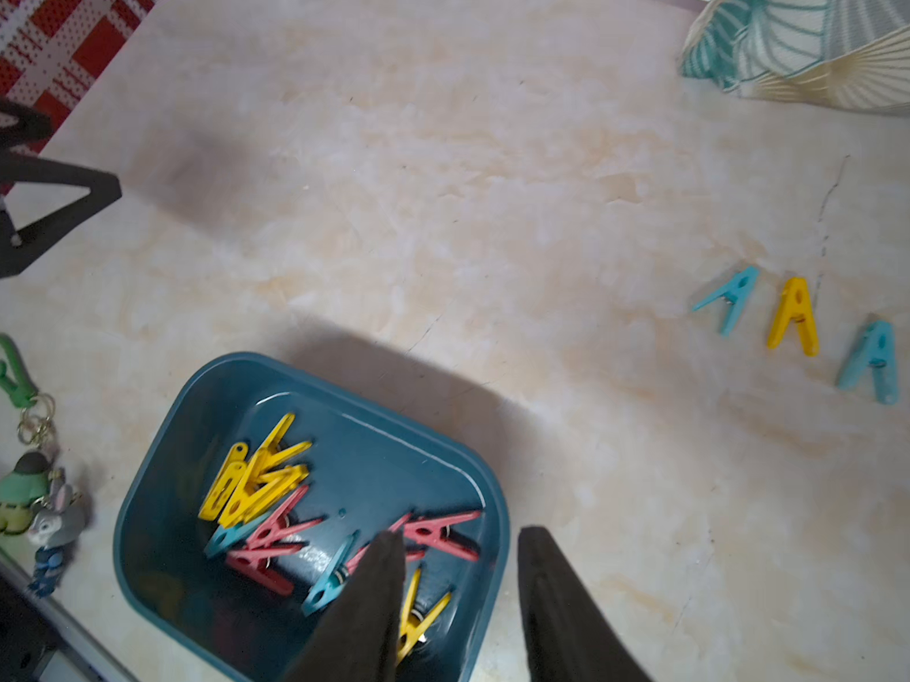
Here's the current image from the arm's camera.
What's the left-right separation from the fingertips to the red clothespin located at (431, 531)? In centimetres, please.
left: 1.8 centimetres
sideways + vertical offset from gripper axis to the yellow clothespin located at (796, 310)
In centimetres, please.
right: 25.3 centimetres / down: 2.2 centimetres
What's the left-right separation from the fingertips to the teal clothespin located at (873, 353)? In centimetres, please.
right: 29.9 centimetres
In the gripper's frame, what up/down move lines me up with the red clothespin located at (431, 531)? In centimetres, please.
down: 15.3 centimetres
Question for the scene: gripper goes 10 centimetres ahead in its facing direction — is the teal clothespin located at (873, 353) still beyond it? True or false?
true
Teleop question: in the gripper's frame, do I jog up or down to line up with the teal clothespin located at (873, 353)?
down
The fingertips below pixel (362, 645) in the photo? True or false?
false
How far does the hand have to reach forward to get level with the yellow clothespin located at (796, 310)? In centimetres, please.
20.8 centimetres
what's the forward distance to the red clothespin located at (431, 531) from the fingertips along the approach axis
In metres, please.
0.132 metres
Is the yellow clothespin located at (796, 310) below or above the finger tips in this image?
above
